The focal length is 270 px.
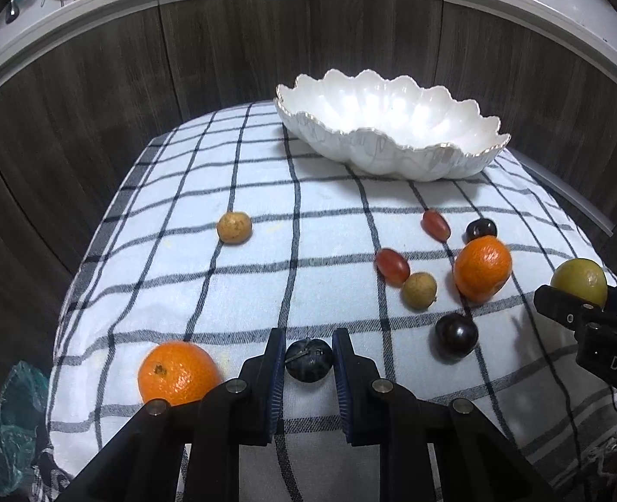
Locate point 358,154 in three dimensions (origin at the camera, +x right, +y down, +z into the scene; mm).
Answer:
(43, -83, 215)

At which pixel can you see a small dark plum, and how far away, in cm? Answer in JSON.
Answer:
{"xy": [310, 359], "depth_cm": 11.4}

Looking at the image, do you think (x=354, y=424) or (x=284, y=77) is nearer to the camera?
(x=354, y=424)

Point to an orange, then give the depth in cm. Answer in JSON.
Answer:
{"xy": [177, 372], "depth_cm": 10.6}

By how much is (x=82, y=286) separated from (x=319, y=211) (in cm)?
22.9

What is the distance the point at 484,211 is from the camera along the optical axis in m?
0.230

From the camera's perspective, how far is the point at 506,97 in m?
0.397

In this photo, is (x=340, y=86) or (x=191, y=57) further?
(x=191, y=57)

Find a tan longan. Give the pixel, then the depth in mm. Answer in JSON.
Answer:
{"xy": [235, 227], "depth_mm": 193}

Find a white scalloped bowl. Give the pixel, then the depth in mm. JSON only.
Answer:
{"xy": [442, 146], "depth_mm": 178}

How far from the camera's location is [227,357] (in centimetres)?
14.2

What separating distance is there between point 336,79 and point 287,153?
17.6cm

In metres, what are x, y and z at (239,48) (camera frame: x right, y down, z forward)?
(-0.164, -0.492, 0.491)

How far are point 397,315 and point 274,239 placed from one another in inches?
4.24

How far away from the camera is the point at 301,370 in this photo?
111mm

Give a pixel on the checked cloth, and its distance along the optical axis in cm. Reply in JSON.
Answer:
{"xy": [268, 285], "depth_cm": 17.8}

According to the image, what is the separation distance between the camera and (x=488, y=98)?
17.04 inches

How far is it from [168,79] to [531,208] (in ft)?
2.159

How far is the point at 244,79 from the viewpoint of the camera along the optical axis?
0.559 metres

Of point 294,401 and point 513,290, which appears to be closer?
point 294,401

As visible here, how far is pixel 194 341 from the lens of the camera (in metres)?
0.149

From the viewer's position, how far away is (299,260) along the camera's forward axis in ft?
0.631
